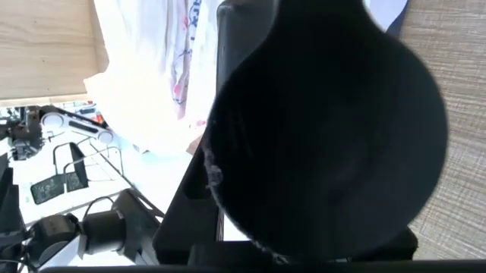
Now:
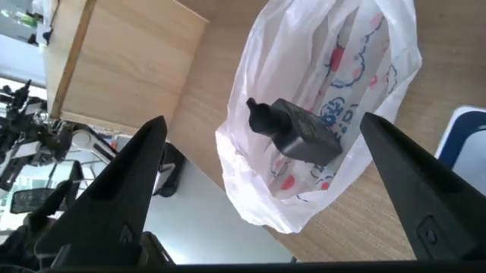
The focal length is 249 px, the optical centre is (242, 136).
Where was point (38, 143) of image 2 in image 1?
[8, 139]
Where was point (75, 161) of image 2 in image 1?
[70, 143]
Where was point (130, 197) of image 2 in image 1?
on the gripper
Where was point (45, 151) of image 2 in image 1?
[19, 144]
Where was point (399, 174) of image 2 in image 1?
on the gripper
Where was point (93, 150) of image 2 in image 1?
[72, 128]
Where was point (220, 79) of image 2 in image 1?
hidden
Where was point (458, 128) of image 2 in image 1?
out of view
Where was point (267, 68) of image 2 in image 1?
out of view
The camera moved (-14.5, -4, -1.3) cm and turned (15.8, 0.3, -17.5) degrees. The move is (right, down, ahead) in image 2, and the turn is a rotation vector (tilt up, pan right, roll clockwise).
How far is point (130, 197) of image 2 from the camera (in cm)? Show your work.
Match in image 1: it moves with the camera, so can't triangulate
Depth ≈ 8.4 cm
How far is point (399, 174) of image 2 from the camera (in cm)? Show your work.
Match in image 1: it moves with the camera, so can't triangulate
Depth ≈ 9.2 cm
